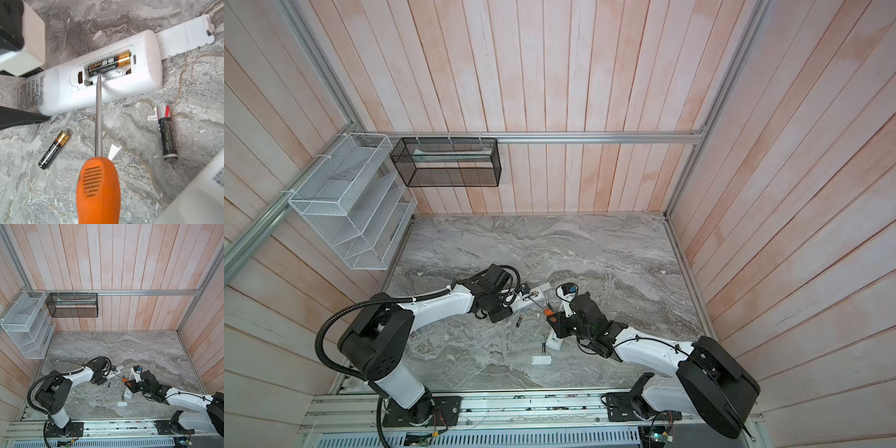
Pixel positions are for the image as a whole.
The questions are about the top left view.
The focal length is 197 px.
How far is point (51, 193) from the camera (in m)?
0.198
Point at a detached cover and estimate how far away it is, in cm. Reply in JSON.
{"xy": [186, 38], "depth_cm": 16.8}
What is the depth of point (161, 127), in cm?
15.2
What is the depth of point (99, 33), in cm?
22.6
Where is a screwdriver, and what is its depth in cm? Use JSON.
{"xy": [98, 195], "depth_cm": 8.6}
